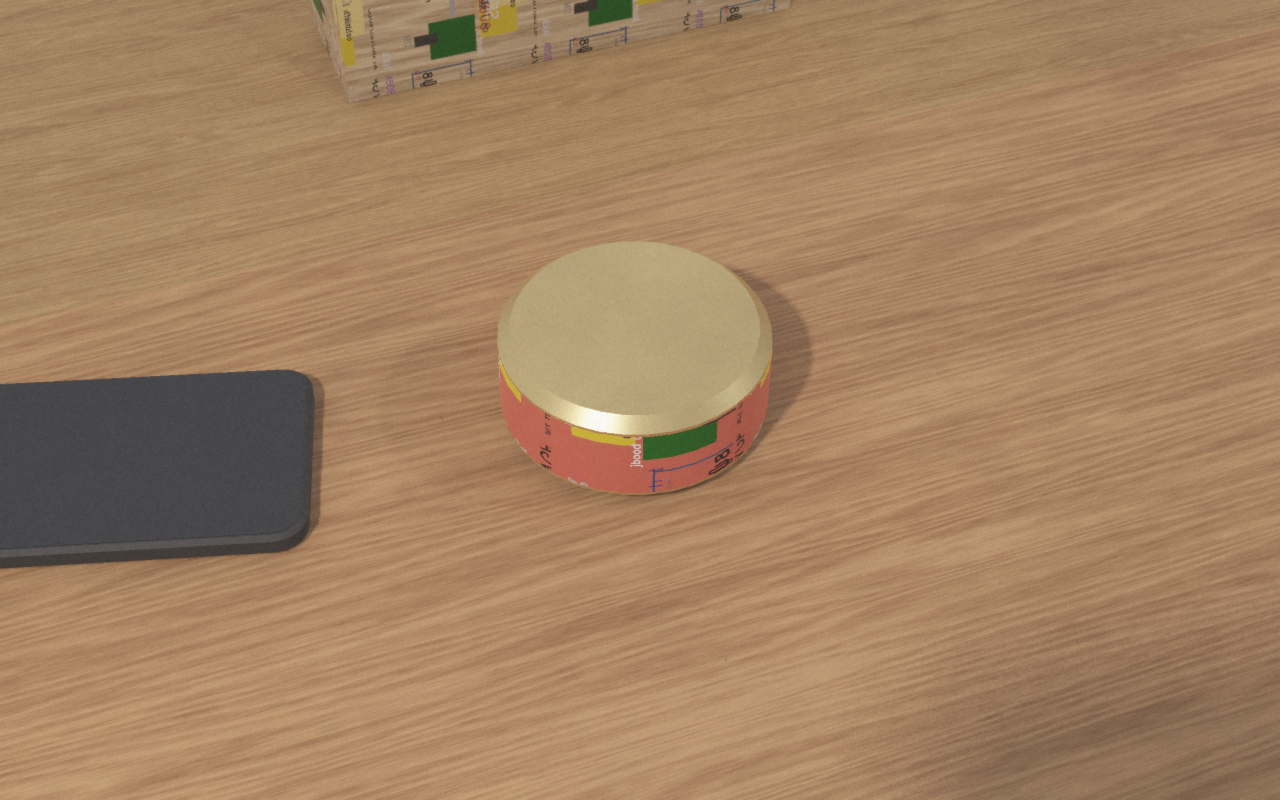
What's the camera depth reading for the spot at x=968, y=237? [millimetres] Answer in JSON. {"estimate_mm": 682}
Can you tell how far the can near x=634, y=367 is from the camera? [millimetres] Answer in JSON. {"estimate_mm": 586}
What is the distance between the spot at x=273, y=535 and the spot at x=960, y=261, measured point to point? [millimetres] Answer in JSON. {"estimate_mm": 255}
